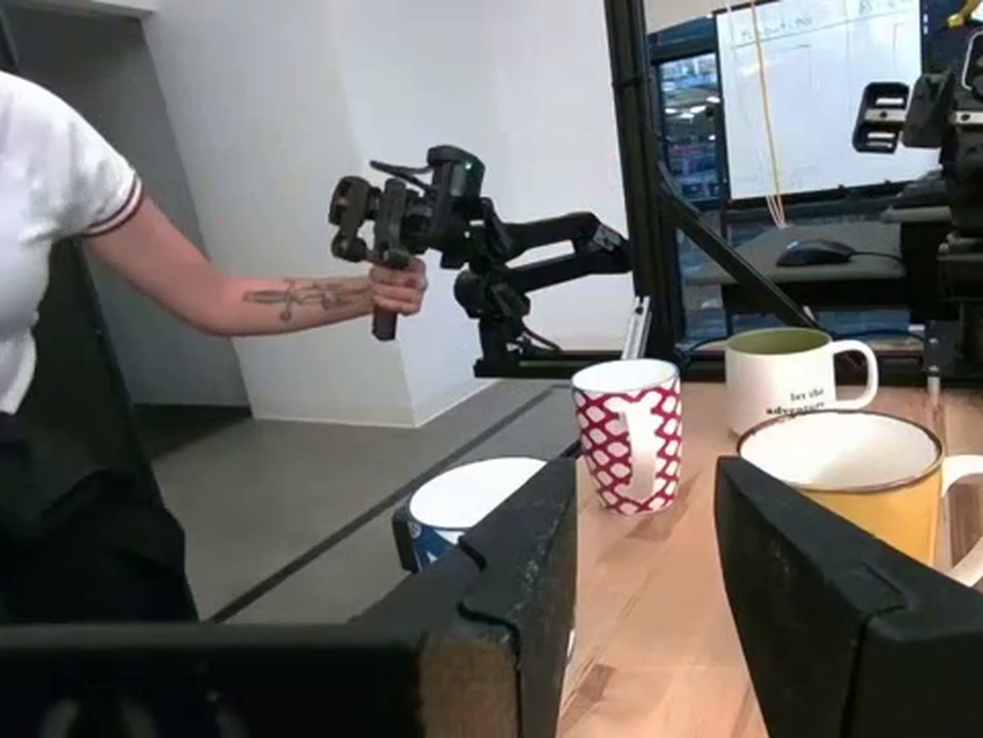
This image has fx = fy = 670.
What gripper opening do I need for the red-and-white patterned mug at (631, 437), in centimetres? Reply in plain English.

The red-and-white patterned mug at (631, 437) is approximately 7.4 cm in width.

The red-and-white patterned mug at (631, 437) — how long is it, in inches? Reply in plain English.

In the real world, the longest dimension of the red-and-white patterned mug at (631, 437) is about 4.8 in.

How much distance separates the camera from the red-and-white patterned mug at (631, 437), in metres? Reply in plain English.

From where the picture was taken, the red-and-white patterned mug at (631, 437) is about 0.478 m away.

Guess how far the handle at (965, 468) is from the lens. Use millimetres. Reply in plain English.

The camera is separated from the handle at (965, 468) by 314 mm.

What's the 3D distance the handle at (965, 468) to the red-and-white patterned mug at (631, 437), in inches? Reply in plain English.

Taking depth into account, the handle at (965, 468) and the red-and-white patterned mug at (631, 437) are 8.7 in apart.

